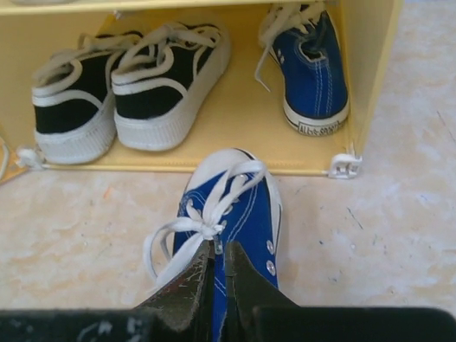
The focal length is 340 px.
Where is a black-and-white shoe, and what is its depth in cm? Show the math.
Pixel: (161, 88)
Opposite edges: (125, 54), (204, 101)
Size in pixels = sqrt((204 - 125)**2 + (101 - 54)**2) = 92 px
True size ~ 9.5 cm
Depth = focal length * true size / size in pixels = 340 * 9.5 / 92 = 35.1 cm
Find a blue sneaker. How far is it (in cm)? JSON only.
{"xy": [296, 32], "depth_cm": 36.5}
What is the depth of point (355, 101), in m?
0.319
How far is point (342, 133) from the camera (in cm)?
34.9
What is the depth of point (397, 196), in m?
0.304
